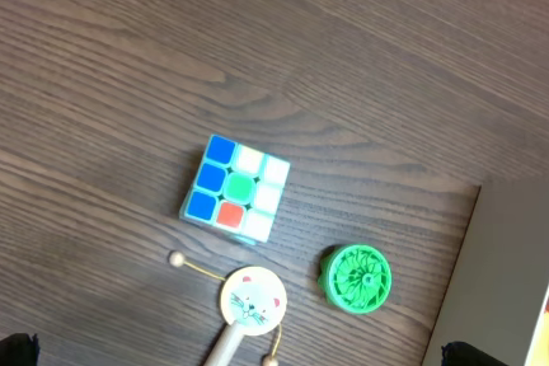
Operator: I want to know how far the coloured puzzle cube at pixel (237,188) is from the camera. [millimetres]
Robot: Somewhere near 263mm.
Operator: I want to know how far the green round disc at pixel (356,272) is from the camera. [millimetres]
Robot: Somewhere near 309mm.
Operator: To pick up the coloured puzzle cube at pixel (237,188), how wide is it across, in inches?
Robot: Maybe 2.2in.
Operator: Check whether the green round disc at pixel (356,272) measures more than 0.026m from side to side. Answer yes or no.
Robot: yes
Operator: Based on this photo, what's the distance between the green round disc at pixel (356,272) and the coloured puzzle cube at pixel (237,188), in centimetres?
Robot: Roughly 11.7cm.
